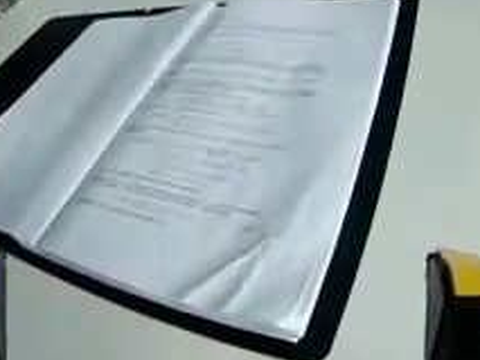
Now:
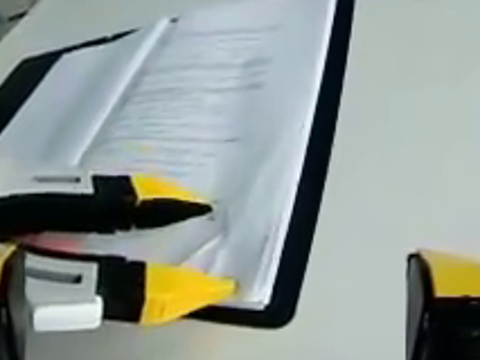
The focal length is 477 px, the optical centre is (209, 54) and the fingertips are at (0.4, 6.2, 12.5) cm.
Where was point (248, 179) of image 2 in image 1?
[294, 195]
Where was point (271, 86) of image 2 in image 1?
[323, 96]
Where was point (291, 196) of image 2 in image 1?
[338, 222]
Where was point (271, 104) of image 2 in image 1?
[322, 116]
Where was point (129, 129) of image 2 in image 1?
[164, 118]
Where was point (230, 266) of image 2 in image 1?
[267, 285]
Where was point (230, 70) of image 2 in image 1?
[280, 72]
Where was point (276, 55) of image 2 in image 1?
[330, 63]
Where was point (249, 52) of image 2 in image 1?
[300, 55]
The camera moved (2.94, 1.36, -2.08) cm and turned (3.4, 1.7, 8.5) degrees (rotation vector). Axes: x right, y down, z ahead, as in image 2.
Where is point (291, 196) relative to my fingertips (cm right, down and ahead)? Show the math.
Match in image 1: (338, 222)
Lens distortion: too large to triangulate
Depth by eye: about 25.0 cm
Right of the camera: about 4.5 cm
Down from the camera: about 7.8 cm
Offset = (right, down, depth) - fingertips = (4.5, 7.8, 25.0) - (0.4, 6.2, 12.5) = (4.1, 1.6, 12.5) cm
If I closed now, would that point be between the fingertips? no
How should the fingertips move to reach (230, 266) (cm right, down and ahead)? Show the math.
Match in image 1: (267, 285)
Lens distortion: too large to triangulate
Depth by eye: about 22.5 cm
Right of the camera: about 1.1 cm
Down from the camera: about 10.8 cm
Offset = (right, down, depth) - fingertips = (1.1, 10.8, 22.5) - (0.4, 6.2, 12.5) = (0.7, 4.6, 10.0) cm
If I closed now, would that point be between the fingertips? no
